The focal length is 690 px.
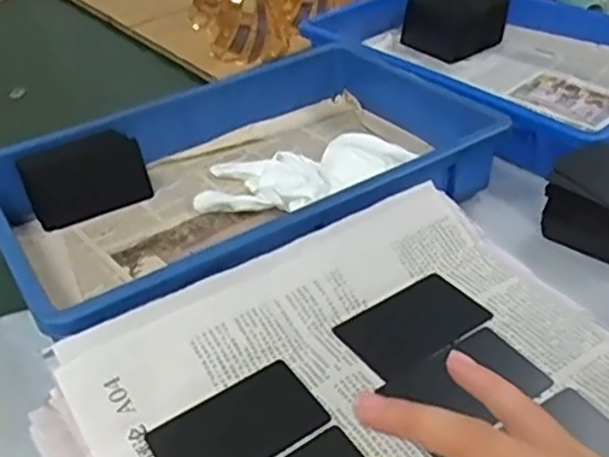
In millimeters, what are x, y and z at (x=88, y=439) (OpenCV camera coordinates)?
(-111, 108, 362)

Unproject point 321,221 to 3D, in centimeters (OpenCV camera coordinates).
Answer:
(1.2, -0.5, 47.0)

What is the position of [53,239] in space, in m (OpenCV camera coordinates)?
(-0.200, 0.009, 0.563)

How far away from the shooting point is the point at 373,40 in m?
0.818

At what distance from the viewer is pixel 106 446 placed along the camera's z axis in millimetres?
361

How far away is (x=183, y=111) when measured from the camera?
63.5 centimetres

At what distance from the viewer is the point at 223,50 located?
816 millimetres

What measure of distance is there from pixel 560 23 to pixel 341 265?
1.557ft

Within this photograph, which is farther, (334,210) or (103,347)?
(334,210)

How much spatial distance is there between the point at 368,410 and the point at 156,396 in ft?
0.521

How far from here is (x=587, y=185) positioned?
19.28 inches

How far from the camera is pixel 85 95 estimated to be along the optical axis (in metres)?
0.999

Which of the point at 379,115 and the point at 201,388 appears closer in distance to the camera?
the point at 201,388

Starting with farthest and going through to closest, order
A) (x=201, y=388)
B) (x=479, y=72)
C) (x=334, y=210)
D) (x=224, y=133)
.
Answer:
(x=479, y=72), (x=224, y=133), (x=334, y=210), (x=201, y=388)

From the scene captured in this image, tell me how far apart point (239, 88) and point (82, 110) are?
1.317 ft

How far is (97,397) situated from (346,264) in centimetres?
16.8

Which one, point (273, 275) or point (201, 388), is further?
point (273, 275)

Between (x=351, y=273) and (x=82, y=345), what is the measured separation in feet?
0.542

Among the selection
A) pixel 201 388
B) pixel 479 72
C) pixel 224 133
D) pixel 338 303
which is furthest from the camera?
pixel 479 72

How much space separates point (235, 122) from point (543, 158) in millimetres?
288

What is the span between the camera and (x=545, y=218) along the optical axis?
0.529 m

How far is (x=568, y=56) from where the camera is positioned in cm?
74.6

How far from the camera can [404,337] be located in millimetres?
410
